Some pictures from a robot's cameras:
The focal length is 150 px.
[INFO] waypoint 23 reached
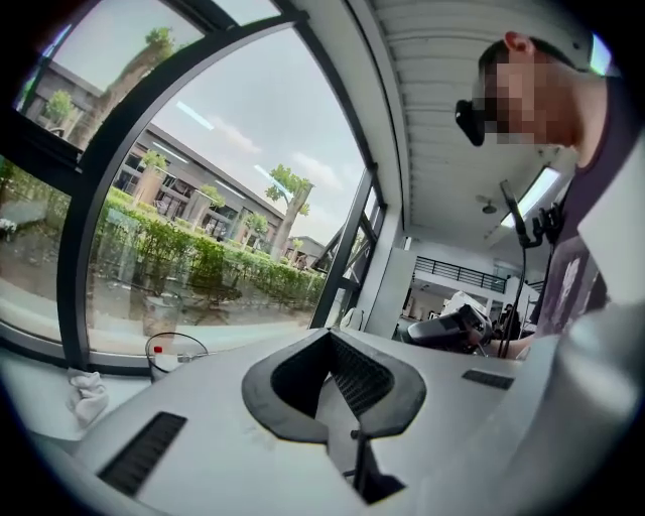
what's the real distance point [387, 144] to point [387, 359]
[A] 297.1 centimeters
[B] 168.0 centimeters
[B]
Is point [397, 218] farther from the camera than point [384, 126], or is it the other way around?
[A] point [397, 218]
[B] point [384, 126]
[A]
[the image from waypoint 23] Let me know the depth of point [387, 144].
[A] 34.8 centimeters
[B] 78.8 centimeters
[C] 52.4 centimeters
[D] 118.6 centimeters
[D]
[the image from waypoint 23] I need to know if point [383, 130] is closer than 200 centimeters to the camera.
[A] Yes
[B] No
[A]
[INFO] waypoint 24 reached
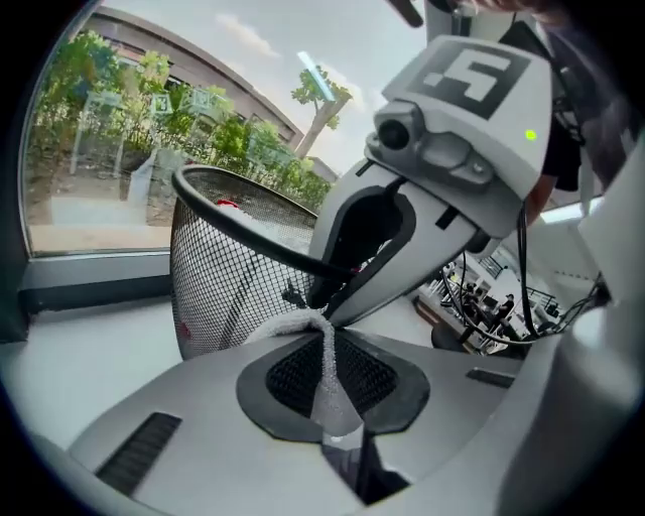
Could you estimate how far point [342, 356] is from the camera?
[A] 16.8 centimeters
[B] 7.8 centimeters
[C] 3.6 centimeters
[B]
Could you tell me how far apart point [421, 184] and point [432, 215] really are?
2.2 centimeters
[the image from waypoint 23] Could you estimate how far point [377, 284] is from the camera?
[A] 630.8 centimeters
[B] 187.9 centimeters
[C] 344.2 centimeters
[B]
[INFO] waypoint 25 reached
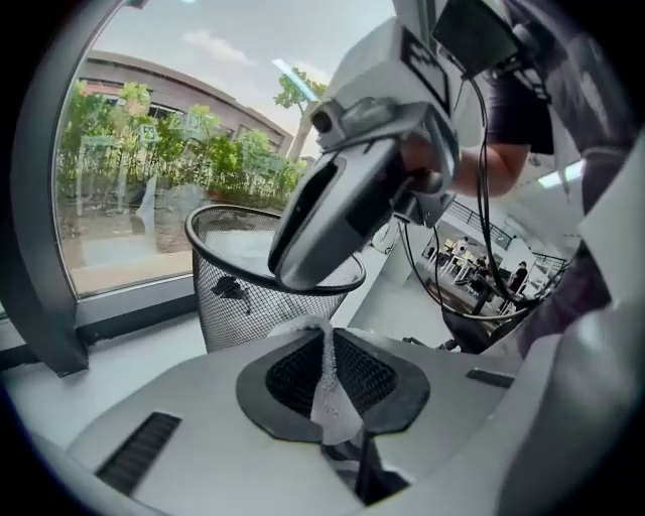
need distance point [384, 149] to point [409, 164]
1.9 centimeters
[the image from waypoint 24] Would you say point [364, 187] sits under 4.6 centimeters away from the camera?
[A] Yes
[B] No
[B]
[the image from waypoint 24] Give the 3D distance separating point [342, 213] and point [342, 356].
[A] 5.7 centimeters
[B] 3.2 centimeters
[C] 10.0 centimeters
[C]
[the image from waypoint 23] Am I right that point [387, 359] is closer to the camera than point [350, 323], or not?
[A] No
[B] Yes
[B]
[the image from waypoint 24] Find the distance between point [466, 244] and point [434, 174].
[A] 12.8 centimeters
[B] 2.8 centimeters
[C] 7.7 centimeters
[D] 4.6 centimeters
[D]
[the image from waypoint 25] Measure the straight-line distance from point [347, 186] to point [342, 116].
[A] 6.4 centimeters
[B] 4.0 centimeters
[A]
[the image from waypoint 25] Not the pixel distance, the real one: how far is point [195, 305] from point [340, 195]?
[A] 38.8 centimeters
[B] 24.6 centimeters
[A]
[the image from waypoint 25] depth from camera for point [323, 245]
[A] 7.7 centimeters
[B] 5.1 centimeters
[A]
